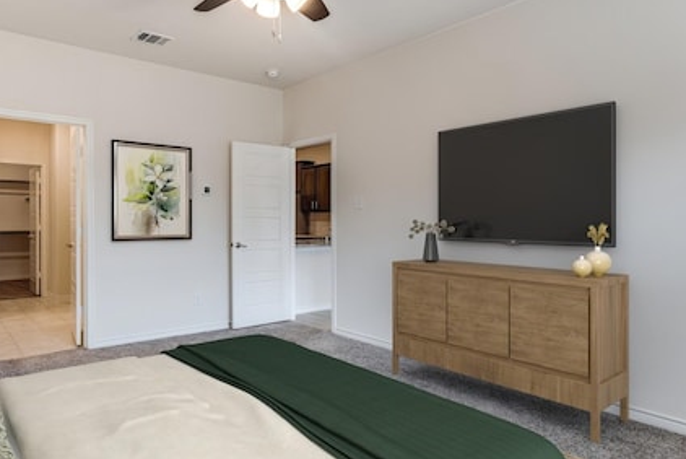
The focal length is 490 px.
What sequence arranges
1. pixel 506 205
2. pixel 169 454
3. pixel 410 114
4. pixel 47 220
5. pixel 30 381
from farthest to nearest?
pixel 47 220 → pixel 410 114 → pixel 506 205 → pixel 30 381 → pixel 169 454

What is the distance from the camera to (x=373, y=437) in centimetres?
144

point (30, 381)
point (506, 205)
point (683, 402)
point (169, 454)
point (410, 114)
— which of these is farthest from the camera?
point (410, 114)

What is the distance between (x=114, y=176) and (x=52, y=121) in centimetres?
71

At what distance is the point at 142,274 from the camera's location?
4609 millimetres

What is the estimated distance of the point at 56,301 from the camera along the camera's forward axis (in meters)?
6.74

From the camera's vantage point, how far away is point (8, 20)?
11.6ft

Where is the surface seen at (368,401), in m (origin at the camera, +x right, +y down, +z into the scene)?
(0.08, 0.60, 1.73)

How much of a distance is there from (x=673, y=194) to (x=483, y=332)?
132 centimetres

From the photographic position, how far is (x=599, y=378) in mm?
2826

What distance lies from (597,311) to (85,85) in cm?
436

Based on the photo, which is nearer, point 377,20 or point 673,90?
point 673,90

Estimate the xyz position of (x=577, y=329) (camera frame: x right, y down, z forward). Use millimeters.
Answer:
(1284, 559, 2881)

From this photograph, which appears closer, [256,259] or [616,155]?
[616,155]

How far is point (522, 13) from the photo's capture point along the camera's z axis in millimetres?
3640

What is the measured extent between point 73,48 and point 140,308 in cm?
249

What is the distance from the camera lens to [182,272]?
4.91 m

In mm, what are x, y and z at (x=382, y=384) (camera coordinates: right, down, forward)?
(144, 603, 1908)

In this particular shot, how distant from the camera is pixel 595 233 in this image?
315cm

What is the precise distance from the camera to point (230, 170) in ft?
17.3

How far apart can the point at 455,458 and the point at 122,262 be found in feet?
13.0

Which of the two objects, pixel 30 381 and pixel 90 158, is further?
pixel 90 158

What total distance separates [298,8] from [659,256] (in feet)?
8.27
